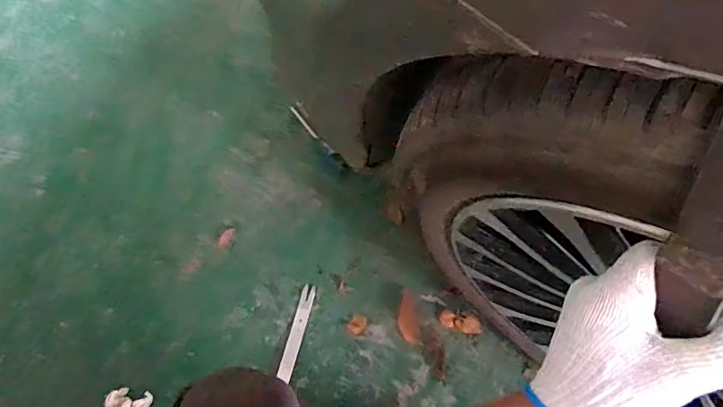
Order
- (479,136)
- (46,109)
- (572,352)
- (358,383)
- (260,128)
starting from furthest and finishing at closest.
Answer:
(46,109), (260,128), (358,383), (479,136), (572,352)

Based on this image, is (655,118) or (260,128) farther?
(260,128)

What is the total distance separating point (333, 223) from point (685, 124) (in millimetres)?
699

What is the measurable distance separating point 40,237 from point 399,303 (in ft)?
2.201

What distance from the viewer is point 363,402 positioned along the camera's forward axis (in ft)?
2.687

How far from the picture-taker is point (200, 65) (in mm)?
1014

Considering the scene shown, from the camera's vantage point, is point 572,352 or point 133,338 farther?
point 133,338

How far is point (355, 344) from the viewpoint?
0.845m

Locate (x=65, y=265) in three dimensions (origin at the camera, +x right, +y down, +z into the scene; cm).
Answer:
(-53.8, 11.3, 93.4)

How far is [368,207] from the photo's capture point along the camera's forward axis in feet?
2.967

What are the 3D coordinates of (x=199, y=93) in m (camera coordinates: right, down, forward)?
(-0.314, -0.213, 1.015)

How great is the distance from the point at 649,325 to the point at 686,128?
0.113 meters

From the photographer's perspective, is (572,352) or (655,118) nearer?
(655,118)

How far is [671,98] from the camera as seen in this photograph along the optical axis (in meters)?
0.271

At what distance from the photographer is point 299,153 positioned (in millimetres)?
923

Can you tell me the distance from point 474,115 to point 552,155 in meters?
0.070

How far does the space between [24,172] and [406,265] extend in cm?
75.0

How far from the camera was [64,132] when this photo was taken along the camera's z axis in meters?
1.023

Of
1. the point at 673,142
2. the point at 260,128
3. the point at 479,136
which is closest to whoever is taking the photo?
the point at 673,142

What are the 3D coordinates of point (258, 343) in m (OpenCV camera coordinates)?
(-0.172, 0.235, 0.851)

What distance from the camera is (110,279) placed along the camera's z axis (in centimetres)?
92.8

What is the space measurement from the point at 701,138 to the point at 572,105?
2.98 inches

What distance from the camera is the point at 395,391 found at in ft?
2.697
